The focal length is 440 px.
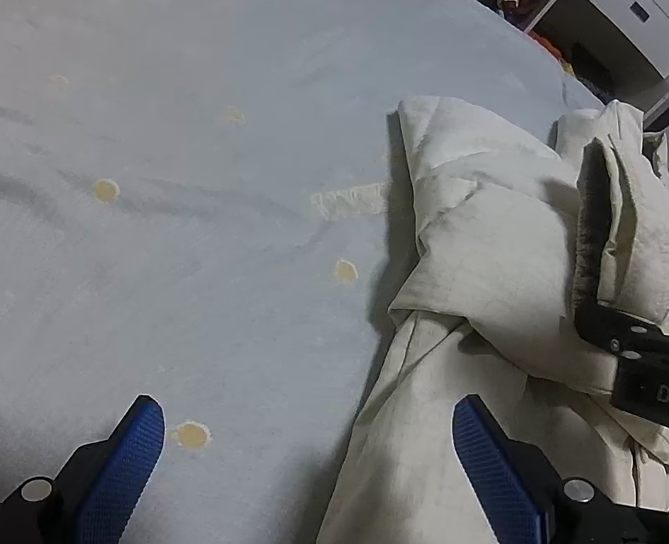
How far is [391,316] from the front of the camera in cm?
21.9

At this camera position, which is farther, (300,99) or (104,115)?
(300,99)

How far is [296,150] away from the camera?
261 millimetres

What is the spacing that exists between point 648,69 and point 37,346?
200.5cm

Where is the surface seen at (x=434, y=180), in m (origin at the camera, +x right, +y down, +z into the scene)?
(0.057, -0.052, 0.241)

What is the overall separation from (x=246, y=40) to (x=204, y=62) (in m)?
0.06

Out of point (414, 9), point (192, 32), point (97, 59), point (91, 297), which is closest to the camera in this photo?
point (91, 297)

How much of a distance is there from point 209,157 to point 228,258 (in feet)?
0.23

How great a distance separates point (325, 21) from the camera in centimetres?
40.5

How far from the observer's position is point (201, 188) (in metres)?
0.21

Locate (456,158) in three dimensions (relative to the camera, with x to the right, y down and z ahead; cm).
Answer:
(7.7, -7.2, 26.1)

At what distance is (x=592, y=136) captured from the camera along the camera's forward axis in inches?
15.96

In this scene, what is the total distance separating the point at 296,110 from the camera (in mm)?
286

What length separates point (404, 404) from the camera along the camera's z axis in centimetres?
15.6

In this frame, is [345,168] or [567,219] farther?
[345,168]

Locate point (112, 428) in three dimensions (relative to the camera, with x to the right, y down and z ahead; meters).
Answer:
(-0.079, 0.055, 0.134)

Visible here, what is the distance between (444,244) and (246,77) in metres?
0.19

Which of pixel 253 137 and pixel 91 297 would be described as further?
pixel 253 137

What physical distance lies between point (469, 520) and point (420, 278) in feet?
0.36

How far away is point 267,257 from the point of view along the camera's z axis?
0.674 ft

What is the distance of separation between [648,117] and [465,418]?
66.32 inches

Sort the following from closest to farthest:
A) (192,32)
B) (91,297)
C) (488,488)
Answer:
(488,488) → (91,297) → (192,32)

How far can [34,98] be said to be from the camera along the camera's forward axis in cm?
19.8
